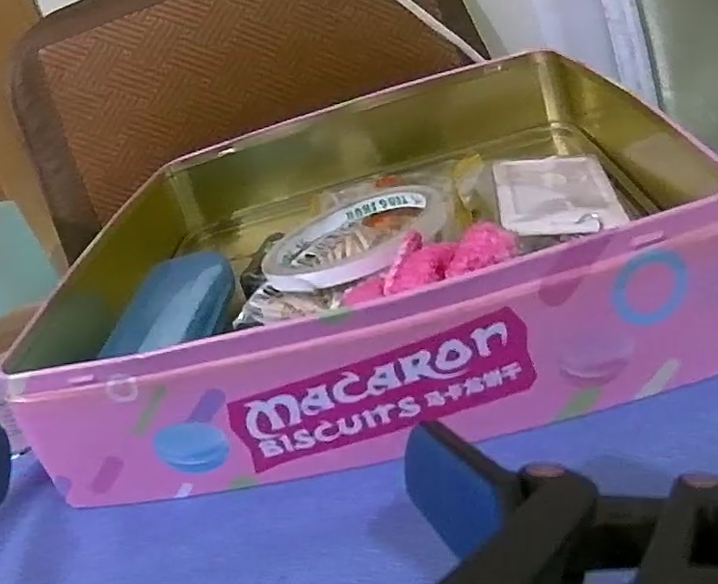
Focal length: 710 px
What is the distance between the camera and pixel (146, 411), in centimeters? 24.9 cm
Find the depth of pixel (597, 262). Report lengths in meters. 0.222 m
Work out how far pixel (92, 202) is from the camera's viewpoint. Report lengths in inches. 20.7 in
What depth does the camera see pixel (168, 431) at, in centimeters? 25.3 cm
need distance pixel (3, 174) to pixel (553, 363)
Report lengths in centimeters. 47.4 cm
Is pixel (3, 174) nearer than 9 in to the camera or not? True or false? false
